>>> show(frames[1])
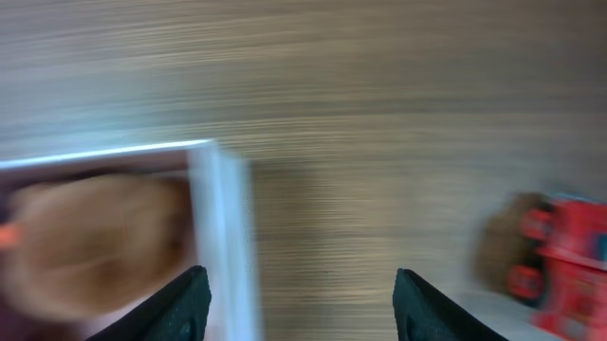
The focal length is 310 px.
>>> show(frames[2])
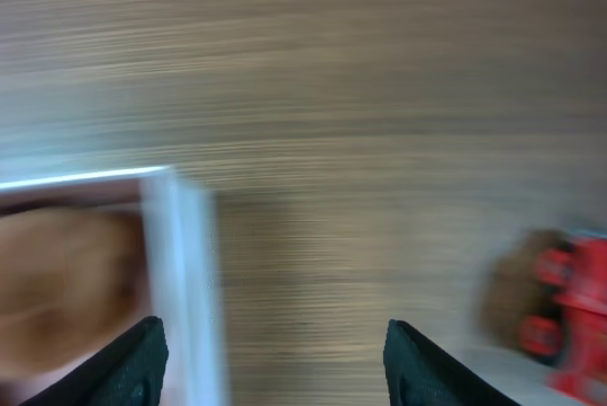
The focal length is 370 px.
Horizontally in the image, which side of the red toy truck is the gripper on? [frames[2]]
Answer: left
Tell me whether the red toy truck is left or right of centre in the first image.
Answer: right
